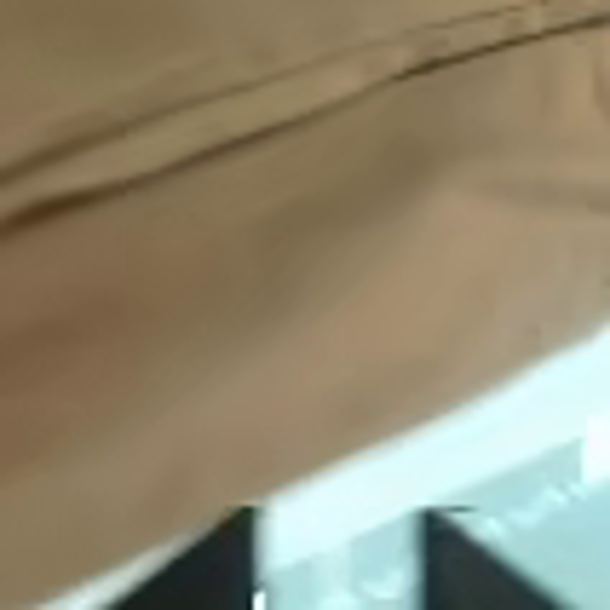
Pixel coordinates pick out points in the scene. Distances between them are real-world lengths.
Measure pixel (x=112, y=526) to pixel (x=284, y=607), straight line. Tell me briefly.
Looks like 0.066 meters.
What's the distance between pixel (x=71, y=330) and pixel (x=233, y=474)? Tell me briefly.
Close to 0.062 meters.
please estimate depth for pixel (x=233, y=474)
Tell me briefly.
Estimated at 0.313 meters.
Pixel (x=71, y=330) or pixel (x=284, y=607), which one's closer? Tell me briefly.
pixel (x=71, y=330)
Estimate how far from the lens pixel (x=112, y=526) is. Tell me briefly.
Estimated at 0.288 meters.
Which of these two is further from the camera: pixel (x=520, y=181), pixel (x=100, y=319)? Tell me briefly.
Looks like pixel (x=520, y=181).
